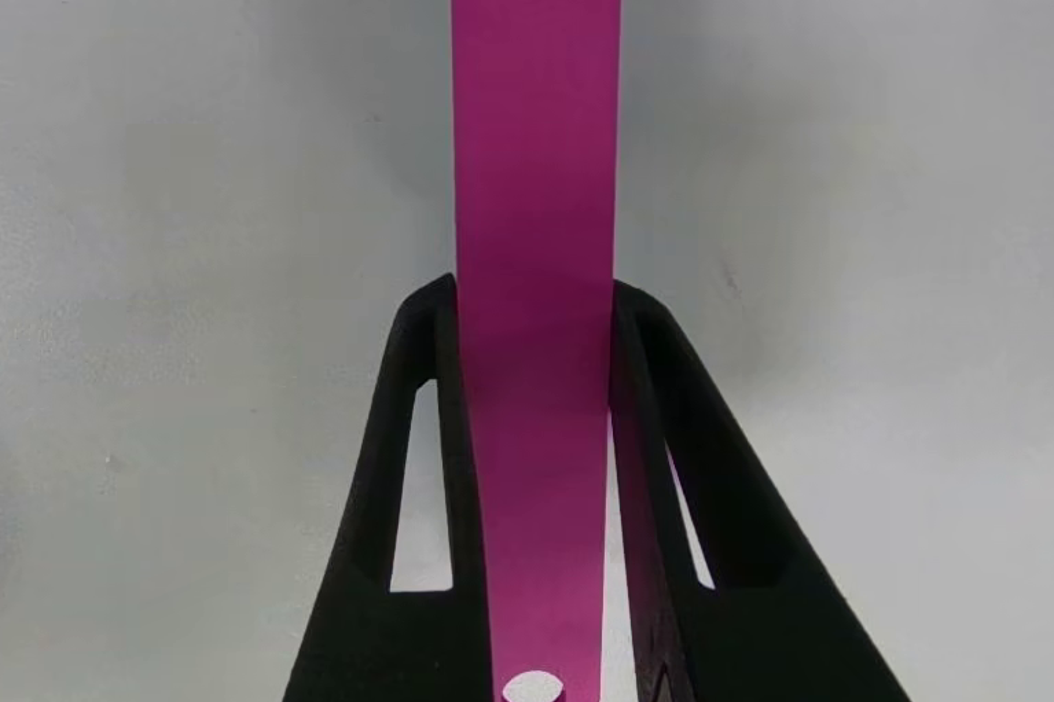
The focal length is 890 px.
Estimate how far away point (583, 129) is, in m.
0.10
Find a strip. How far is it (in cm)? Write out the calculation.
Location: (535, 133)
Edge pixels: (459, 300), (610, 300)
Apparent size = 610 - 459 = 151 px
True size ≈ 1.9 cm
Depth = focal length * true size / apparent size = 890 * 1.9 / 151 = 11.2 cm
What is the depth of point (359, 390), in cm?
14.5
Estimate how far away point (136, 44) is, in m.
0.12
